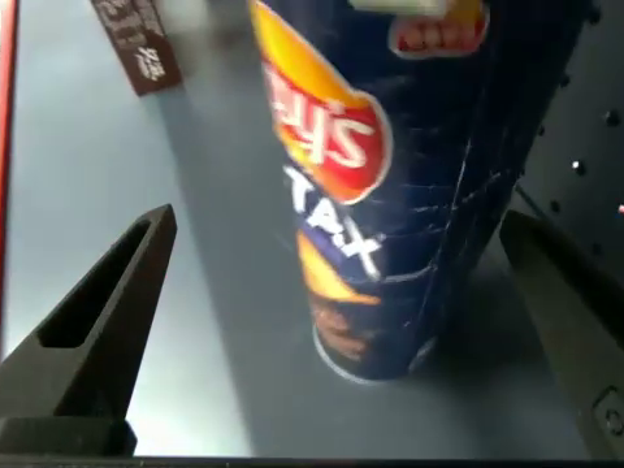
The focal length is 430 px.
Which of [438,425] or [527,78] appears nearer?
[527,78]

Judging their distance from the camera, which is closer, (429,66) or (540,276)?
(429,66)

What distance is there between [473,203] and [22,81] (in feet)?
1.49

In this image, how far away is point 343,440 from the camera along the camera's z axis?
224 millimetres

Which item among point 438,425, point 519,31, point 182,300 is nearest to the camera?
point 519,31

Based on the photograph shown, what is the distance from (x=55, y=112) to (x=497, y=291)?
0.38 m

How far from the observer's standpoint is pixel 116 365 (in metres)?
0.08

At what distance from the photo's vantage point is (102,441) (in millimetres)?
60

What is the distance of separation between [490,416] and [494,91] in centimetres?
19.3

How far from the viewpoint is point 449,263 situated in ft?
0.40

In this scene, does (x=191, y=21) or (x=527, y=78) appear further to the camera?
(x=191, y=21)

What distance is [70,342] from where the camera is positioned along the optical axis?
8.0 cm

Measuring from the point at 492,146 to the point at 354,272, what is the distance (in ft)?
0.18

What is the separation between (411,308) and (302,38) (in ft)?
0.32

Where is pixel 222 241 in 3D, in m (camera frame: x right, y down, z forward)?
(-0.061, 0.005, 0.289)

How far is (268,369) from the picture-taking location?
24.8 centimetres

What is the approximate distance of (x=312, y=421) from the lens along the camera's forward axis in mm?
231

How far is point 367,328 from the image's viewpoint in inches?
6.25

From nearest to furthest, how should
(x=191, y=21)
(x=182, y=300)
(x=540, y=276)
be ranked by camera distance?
(x=540, y=276)
(x=182, y=300)
(x=191, y=21)

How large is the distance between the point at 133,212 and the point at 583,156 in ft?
0.91

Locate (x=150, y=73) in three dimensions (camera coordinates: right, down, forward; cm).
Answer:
(-13.1, -13.0, 34.3)

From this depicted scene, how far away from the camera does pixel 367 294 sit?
13.6 cm

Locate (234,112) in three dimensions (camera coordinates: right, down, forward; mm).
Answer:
(-62, -97, 339)
